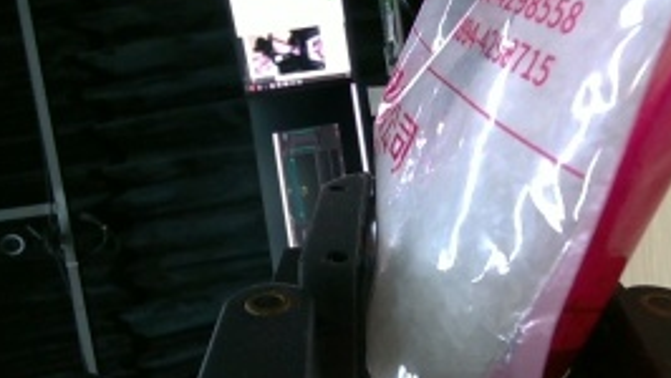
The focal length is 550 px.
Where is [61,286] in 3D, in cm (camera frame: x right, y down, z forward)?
(-127.5, 46.2, 270.4)

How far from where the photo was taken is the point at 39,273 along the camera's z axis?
8.903 feet

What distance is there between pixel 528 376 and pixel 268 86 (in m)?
1.79

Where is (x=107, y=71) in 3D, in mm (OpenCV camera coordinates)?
(-981, -505, 2539)

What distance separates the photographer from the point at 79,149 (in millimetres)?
2615

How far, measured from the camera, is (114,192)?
261.1cm

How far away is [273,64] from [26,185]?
1.55 m

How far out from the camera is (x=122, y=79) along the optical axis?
2.53 m

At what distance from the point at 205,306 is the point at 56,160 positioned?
935mm

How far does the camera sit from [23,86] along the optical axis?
262.8 cm

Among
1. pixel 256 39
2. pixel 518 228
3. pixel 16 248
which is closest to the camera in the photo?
pixel 518 228

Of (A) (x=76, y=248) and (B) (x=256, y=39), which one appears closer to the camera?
(B) (x=256, y=39)

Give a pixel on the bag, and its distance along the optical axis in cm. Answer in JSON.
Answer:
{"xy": [518, 172], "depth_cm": 7.3}

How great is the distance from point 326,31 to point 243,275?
49.47 inches

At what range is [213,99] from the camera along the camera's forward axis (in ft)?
8.08

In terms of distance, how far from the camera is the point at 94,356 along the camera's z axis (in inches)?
107.29

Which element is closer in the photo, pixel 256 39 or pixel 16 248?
pixel 256 39

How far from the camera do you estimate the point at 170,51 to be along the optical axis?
2.47 metres
